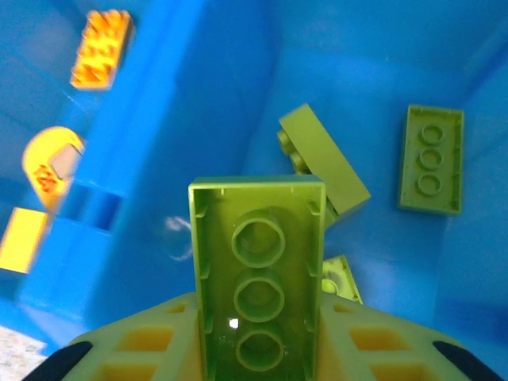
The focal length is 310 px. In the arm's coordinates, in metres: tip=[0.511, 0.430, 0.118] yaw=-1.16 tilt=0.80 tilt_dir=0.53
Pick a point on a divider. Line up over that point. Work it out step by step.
Divider: pixel (182, 103)
Spot straight below the gripper: (259, 309)
Offset right in the picture ≈ -0.026 m
Offset up in the picture ≈ 0.069 m
Picture right, in the arm's axes = (cos(yaw), sin(yaw)) = (cos(-1.16), sin(-1.16)) = (0.399, -0.917)
Picture up, in the arm's axes = (-sin(yaw), cos(yaw)) = (0.917, 0.399)
Move = offset right * picture right + offset up * picture up = -0.026 * (0.399, -0.917) + 0.069 * (0.917, 0.399) = (0.053, 0.051) m
Goal = tip + move = (0.511, 0.430) + (0.053, 0.051) = (0.564, 0.481) m
Length of the move = sqrt(0.053^2 + 0.051^2) = 0.074 m
Already lined up (within 0.02 m)? 0.074 >= 0.02, so no
